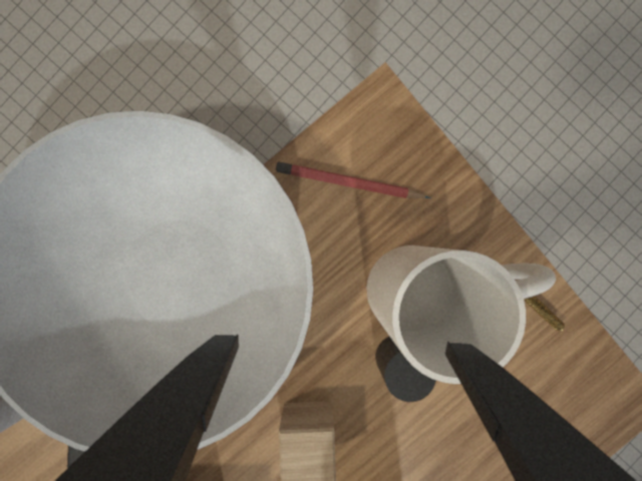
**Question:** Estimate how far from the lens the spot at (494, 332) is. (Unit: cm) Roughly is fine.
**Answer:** ~17 cm.

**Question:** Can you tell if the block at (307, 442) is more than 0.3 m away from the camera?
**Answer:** No.

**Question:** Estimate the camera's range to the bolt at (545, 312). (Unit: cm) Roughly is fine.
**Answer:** ~23 cm.

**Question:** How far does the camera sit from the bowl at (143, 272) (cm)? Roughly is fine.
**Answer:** ~23 cm.

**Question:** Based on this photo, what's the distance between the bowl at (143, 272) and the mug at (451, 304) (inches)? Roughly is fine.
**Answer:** ~9 in.

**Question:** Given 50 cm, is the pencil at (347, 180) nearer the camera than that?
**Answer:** Yes.

